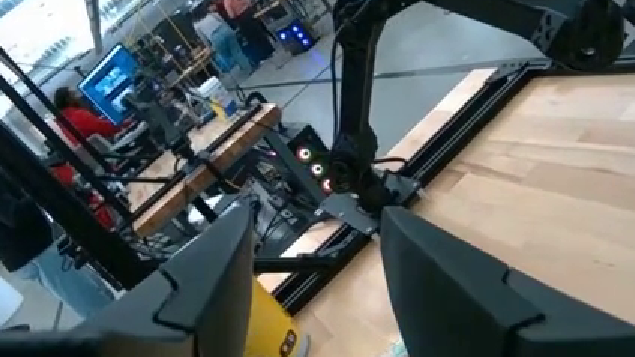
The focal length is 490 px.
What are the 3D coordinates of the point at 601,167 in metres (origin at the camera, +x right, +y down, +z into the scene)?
(0.352, -0.016, 0.635)

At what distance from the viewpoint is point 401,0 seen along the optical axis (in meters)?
0.562

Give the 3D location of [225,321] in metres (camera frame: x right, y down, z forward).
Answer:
(-0.014, 0.022, 0.075)

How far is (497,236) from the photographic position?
0.654 metres

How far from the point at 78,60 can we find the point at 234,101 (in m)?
3.215

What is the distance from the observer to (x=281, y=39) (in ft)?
18.875

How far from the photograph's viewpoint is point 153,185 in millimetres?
2211

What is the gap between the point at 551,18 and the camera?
0.512 meters

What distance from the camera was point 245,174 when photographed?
3.334 meters

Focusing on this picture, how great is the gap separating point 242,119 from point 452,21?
277.4 centimetres

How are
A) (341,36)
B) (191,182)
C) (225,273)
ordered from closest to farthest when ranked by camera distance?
1. (225,273)
2. (341,36)
3. (191,182)

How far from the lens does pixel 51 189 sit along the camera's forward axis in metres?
0.629

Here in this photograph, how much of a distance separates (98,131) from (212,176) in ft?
5.611

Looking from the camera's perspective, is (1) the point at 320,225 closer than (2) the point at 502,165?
No

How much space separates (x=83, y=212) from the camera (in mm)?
650

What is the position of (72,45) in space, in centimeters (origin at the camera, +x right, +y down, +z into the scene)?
(-248.7, -134.5, 464.6)

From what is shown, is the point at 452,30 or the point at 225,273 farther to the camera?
the point at 452,30

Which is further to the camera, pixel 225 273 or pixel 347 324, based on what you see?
pixel 347 324

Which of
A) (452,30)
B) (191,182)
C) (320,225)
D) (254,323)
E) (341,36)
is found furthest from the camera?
(452,30)

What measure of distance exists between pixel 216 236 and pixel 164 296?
22 mm

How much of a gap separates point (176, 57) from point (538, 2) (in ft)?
16.765

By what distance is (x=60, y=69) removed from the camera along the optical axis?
4607mm

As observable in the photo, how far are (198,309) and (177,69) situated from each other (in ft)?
17.970
